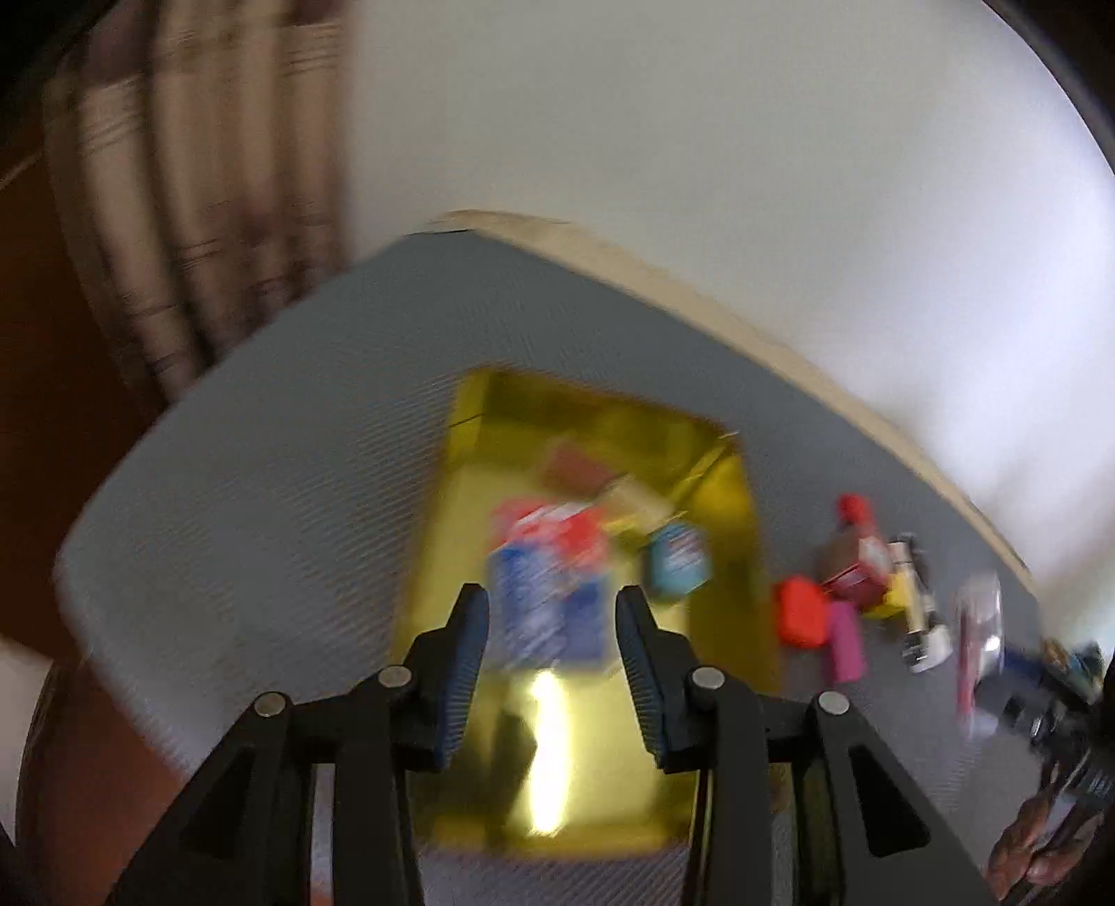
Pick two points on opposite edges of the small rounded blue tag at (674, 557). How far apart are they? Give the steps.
Physical size ≈ 5.0 cm
Endpoints: (674, 516), (676, 602)
Size in the image = sqrt((676 - 674)^2 + (602 - 516)^2) = 86 px
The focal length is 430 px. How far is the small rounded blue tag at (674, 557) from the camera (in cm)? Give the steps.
Depth = focal length * physical size / size in the image = 430 * 5.0 / 86 = 25.0 cm
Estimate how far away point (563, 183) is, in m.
0.415
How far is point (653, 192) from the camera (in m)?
0.386
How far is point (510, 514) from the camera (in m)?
0.208
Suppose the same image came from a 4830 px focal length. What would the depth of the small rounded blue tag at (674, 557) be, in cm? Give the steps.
Depth = focal length * physical size / size in the image = 4830 * 5.0 / 86 = 280.8 cm
